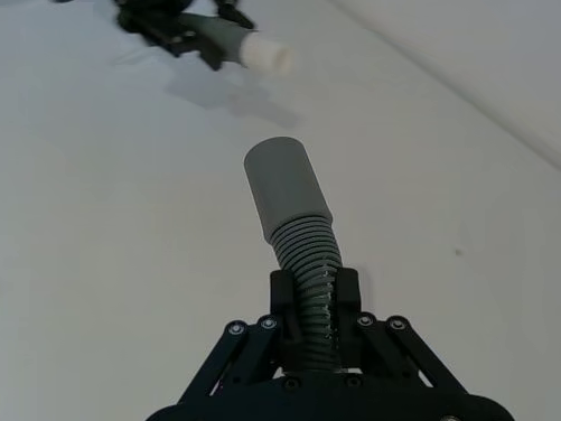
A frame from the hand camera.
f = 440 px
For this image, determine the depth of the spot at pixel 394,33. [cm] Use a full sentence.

Seen from the camera, the spot at pixel 394,33 lies at a depth of 52.8 cm.

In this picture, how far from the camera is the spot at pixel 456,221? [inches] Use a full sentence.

Along the camera's viewing axis, the spot at pixel 456,221 is 13.5 in out.

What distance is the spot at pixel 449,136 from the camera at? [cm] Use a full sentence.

Measured from the camera, the spot at pixel 449,136 is 41.3 cm away.

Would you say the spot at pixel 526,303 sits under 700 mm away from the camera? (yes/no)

yes

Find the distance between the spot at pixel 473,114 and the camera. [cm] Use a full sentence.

Measured from the camera, the spot at pixel 473,114 is 43.2 cm away.

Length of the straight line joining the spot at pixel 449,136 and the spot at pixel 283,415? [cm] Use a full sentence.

As the crow flies, the spot at pixel 449,136 to the spot at pixel 283,415 is 36.8 cm.

